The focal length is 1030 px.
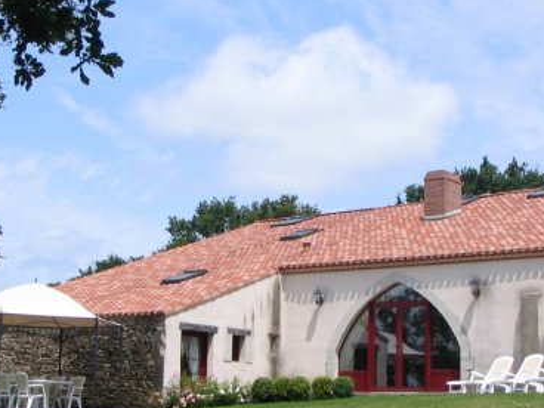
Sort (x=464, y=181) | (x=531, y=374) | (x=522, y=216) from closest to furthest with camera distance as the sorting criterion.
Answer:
(x=531, y=374), (x=522, y=216), (x=464, y=181)

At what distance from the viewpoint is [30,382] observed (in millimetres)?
20291

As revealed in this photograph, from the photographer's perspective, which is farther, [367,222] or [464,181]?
[464,181]

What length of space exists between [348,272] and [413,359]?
2.43m

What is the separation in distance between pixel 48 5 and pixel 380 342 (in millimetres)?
16548

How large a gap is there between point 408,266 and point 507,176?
2141cm

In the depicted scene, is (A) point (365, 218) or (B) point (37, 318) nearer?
(B) point (37, 318)

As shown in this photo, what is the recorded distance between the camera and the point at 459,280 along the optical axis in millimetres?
21297

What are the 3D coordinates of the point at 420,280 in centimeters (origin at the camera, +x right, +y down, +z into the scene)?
(316, 162, 2186)

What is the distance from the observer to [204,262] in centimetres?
2677

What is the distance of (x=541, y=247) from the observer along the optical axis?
791 inches

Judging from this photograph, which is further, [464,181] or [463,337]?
[464,181]

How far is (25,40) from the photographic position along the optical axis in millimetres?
7248

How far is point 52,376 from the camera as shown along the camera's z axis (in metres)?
23.4

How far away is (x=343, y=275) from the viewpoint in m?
23.1

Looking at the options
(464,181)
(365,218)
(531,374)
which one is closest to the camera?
(531,374)

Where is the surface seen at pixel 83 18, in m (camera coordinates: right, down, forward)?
(-1.28, -1.26, 7.13)

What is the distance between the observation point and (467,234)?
22.5 metres

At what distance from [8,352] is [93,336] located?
3275 millimetres

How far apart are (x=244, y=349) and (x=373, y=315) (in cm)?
298

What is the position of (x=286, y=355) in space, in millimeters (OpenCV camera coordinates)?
(327, 3504, 23852)

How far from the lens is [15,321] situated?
20825 mm

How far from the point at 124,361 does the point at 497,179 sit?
2439cm
